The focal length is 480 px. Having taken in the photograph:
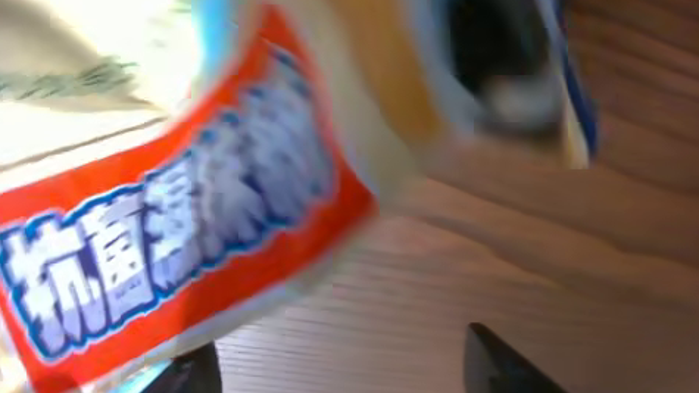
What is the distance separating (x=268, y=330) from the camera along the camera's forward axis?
17.4 centimetres

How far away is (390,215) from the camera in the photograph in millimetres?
161

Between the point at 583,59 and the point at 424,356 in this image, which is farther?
the point at 424,356

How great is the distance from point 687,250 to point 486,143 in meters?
0.100

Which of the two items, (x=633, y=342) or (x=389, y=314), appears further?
(x=633, y=342)

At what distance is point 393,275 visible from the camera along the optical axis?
6.77 inches

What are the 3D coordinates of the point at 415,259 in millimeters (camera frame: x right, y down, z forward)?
(23, 22, 170)

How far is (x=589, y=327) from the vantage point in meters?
0.197

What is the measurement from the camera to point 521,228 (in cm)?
17.1

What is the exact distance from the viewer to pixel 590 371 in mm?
209

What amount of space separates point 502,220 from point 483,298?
3.3 cm

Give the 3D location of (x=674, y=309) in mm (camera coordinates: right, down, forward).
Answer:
(133, 46, 200)

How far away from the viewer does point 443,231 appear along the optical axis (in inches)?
6.57

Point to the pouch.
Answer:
[156, 242]

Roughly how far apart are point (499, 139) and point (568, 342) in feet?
0.324

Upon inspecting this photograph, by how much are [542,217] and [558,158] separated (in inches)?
0.87

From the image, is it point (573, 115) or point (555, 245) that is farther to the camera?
point (555, 245)

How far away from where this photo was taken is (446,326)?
18.5 cm
